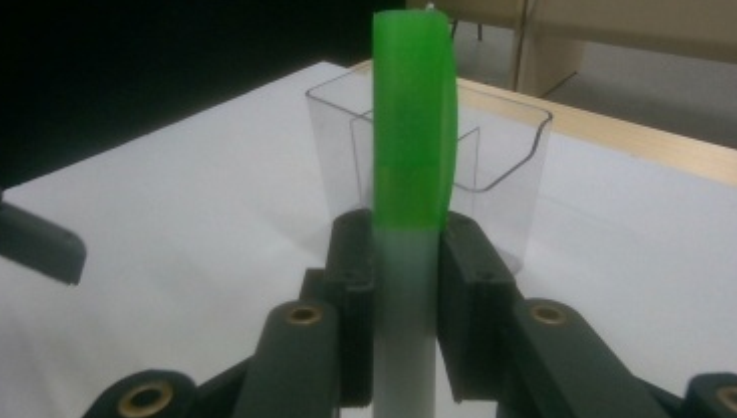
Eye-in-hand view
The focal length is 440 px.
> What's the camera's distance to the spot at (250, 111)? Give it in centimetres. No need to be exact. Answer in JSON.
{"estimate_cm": 48}
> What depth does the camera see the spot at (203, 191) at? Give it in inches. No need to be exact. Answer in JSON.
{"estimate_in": 15}
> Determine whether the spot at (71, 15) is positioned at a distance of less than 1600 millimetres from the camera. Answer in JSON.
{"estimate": true}
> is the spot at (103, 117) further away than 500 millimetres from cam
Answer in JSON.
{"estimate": true}
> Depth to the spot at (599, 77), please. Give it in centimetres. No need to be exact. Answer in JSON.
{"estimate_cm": 205}
